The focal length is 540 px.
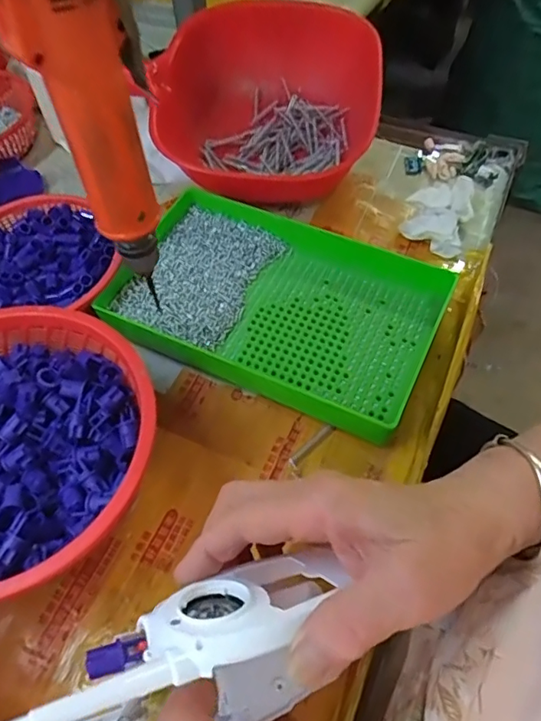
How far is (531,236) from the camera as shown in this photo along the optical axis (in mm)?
1436

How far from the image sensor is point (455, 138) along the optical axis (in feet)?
1.79

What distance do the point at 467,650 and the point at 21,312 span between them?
1.065 feet

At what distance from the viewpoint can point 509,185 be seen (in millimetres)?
511

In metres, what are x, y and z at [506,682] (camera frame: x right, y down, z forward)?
(0.102, 0.139, 0.234)

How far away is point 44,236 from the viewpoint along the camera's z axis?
45.5 cm

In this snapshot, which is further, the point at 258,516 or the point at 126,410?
the point at 126,410

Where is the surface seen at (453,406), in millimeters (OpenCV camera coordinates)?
(189, 47, 561)

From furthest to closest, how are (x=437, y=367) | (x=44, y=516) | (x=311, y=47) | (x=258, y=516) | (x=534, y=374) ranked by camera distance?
(x=534, y=374) → (x=311, y=47) → (x=437, y=367) → (x=44, y=516) → (x=258, y=516)

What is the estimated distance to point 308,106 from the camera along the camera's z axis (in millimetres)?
524

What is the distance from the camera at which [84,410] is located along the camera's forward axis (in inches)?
13.45

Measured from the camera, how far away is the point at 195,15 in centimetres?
51.6

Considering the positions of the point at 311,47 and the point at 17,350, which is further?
the point at 311,47

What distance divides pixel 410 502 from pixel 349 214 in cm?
32.5

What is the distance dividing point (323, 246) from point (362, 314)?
6.8cm

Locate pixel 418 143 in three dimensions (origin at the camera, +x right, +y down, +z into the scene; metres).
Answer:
(0.151, -0.223, 0.555)

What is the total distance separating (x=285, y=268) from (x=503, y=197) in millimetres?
223

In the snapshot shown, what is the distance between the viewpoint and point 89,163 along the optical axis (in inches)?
9.84

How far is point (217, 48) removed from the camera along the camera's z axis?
542 millimetres

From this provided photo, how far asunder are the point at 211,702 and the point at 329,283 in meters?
0.31

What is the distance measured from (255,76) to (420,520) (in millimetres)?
491

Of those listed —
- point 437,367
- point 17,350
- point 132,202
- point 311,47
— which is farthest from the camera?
point 311,47

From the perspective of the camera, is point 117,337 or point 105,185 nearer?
point 105,185
